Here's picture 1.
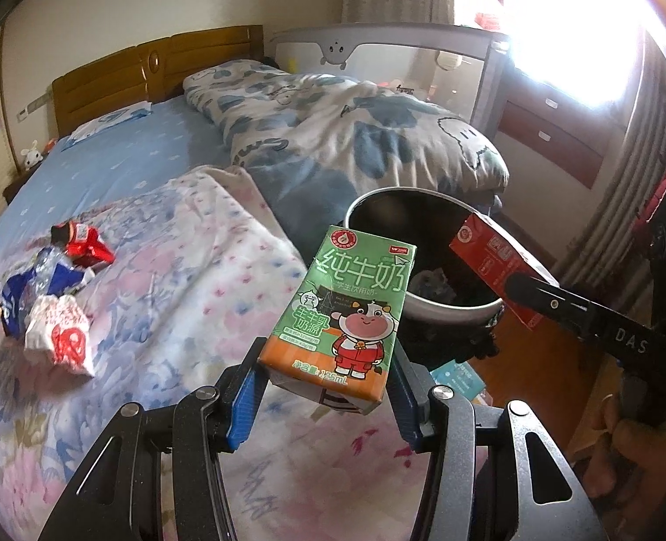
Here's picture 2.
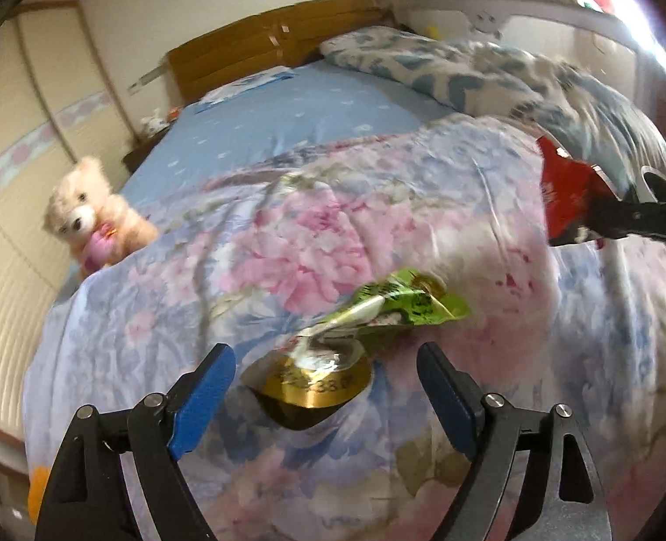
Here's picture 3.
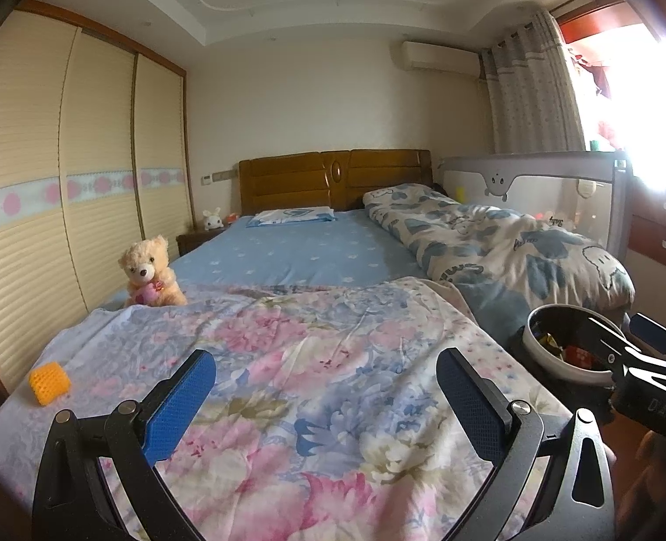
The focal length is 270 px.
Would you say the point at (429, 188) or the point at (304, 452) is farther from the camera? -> The point at (429, 188)
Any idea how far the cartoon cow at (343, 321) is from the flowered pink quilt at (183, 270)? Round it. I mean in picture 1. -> Roughly 8 inches
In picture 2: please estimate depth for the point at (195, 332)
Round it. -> Roughly 7 inches
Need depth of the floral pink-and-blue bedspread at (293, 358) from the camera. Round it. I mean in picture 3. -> Roughly 14 inches
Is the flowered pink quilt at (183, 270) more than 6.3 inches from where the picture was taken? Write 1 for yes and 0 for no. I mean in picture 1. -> 1
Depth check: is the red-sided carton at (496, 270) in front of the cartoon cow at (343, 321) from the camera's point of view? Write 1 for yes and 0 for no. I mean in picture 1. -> 0
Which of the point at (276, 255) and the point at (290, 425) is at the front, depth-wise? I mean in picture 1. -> The point at (290, 425)
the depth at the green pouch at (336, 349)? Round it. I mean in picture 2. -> Roughly 5 inches
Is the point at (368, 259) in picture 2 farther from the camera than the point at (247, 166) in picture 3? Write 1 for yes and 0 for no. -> 0
